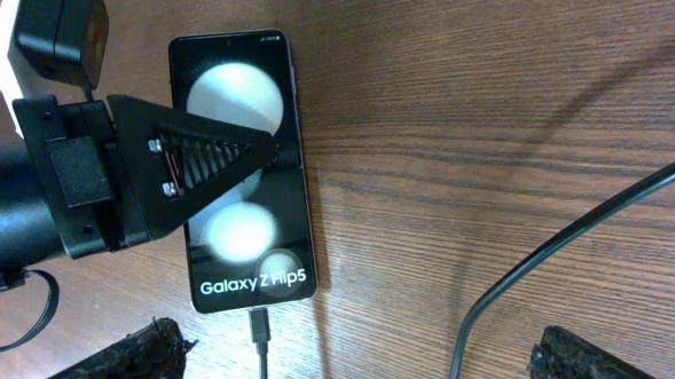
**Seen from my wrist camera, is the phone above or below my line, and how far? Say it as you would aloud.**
up: five centimetres

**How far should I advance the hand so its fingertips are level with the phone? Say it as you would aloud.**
sixteen centimetres

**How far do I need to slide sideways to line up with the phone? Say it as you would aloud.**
left: eight centimetres

